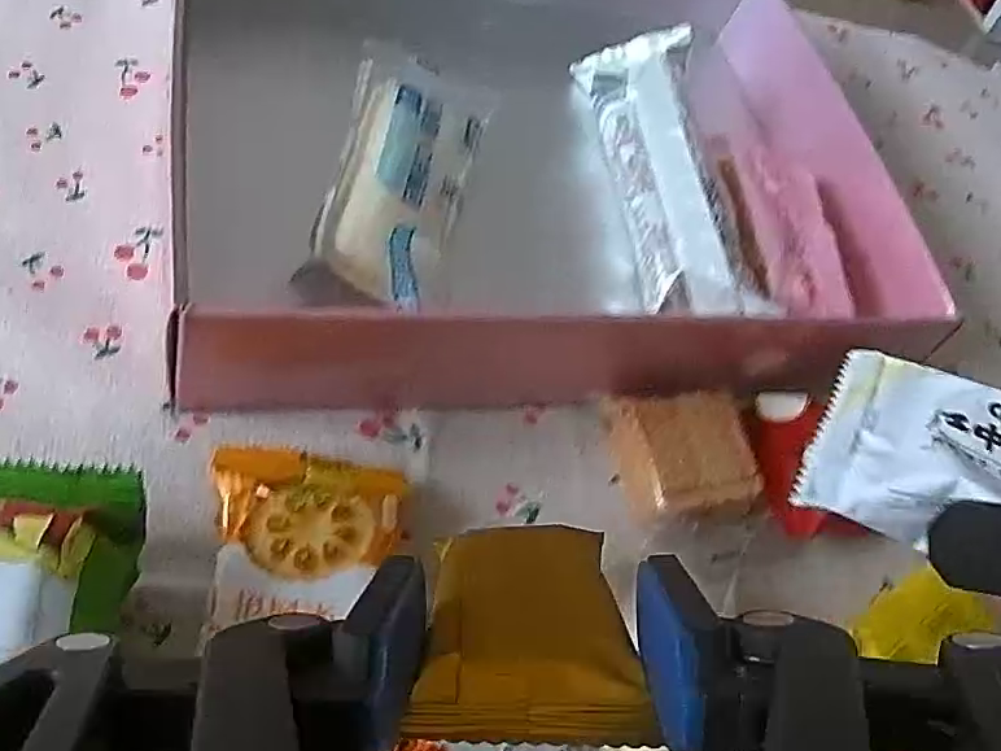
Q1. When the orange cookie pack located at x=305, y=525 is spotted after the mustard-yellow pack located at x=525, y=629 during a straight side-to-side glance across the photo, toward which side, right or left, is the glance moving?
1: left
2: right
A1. 1

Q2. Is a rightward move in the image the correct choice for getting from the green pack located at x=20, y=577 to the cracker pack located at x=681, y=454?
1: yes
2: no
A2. 1

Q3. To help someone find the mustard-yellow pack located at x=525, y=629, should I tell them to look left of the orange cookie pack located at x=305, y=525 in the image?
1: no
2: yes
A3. 1

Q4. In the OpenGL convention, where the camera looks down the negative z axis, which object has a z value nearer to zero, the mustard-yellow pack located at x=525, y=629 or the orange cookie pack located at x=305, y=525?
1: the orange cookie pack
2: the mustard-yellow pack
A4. 2

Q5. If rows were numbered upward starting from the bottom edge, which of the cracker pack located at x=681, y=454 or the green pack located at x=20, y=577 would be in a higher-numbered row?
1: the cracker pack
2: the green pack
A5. 1

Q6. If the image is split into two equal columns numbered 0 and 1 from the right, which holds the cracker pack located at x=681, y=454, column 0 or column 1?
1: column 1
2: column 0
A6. 2

